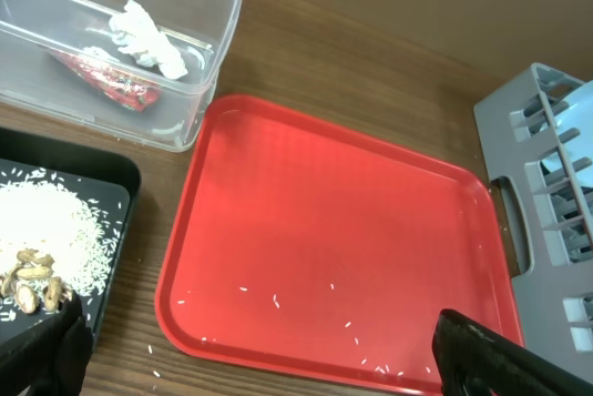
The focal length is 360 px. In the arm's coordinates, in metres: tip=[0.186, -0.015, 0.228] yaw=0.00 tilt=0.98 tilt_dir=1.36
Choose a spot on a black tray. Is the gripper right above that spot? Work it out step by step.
Black tray: at (100, 173)
Going straight down, the gripper lands at: (174, 370)
Error right in the picture ≈ -0.091 m
Error up in the picture ≈ 0.169 m
Picture right, in the arm's axes = (cos(yaw), sin(yaw)) = (cos(0.00), sin(0.00)) = (1.000, 0.000)
Picture up, in the arm's axes = (-sin(yaw), cos(yaw)) = (0.000, 1.000)
Move = error right × picture right + error up × picture up = -0.091 × (1.000, 0.000) + 0.169 × (0.000, 1.000) = (-0.091, 0.169) m
Target = tip + move = (0.186, -0.015) + (-0.091, 0.169) = (0.095, 0.154) m
Distance to move = √((-0.091)² + 0.169²) = 0.192 m
Lined up (within 0.02 m)? 0.192 ≥ 0.02, so no
